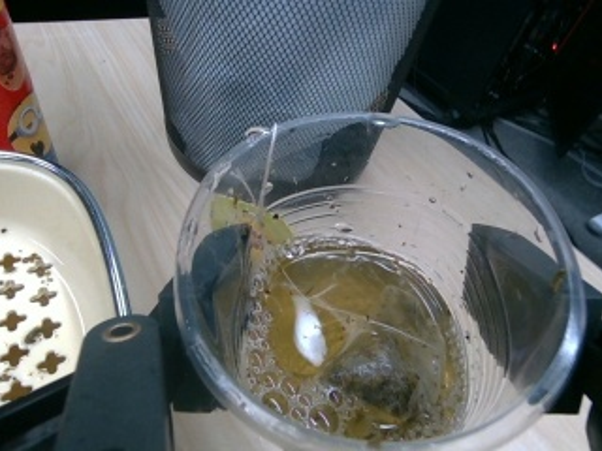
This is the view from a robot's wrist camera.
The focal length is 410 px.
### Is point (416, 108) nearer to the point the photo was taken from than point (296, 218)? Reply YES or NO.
NO

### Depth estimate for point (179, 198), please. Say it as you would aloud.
three hundred twenty-five millimetres

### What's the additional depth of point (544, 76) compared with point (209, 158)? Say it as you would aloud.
one thousand five hundred four millimetres

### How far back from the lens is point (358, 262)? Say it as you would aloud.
one hundred forty-five millimetres

